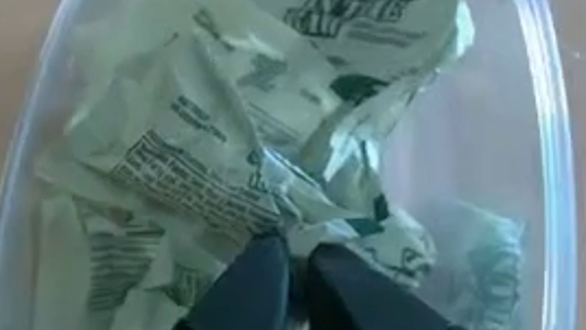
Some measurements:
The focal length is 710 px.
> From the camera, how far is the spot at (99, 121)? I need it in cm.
That's 11.9 cm.
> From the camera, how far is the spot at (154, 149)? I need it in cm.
That's 11.8 cm.
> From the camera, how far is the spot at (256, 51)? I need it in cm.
That's 13.0 cm.
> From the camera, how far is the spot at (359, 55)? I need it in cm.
That's 14.9 cm.
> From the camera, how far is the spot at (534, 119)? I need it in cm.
That's 20.2 cm.
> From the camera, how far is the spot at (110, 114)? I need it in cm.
That's 11.9 cm.
